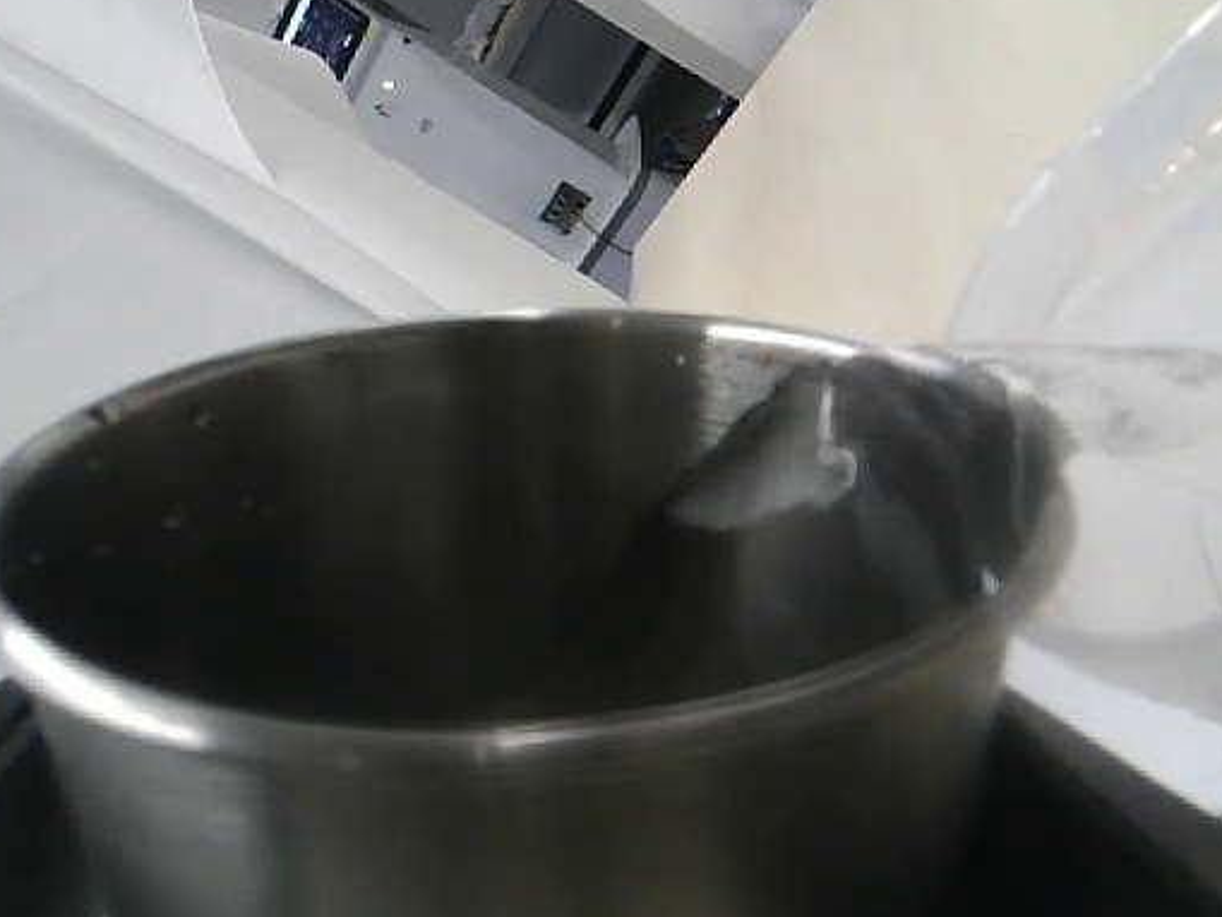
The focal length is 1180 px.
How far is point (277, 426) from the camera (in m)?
0.136
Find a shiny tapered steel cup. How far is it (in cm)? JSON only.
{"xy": [514, 682], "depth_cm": 15.6}
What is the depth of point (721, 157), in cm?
85.5
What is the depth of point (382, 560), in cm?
14.7
